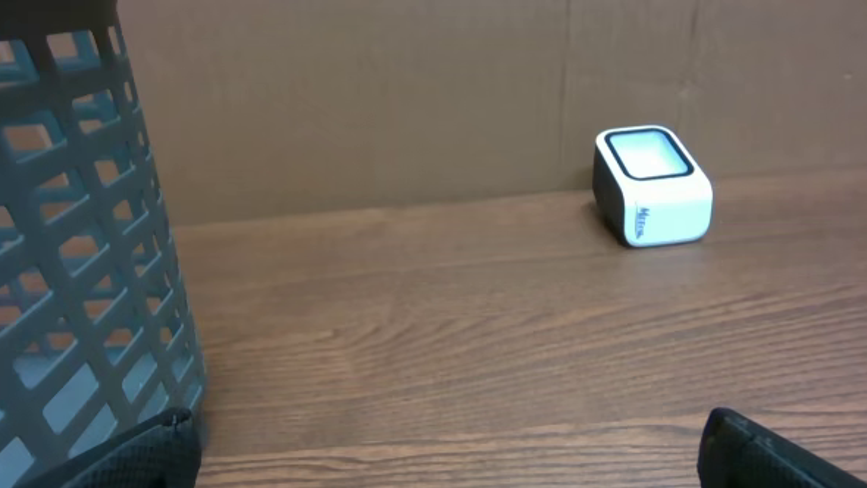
1. Determine the axial distance between the fingertips and the grey basket at (84, 354).
Estimated 84 millimeters.
2. Relative to the TCP, is the grey basket at (84, 354) off to the right? (Y/N)
N
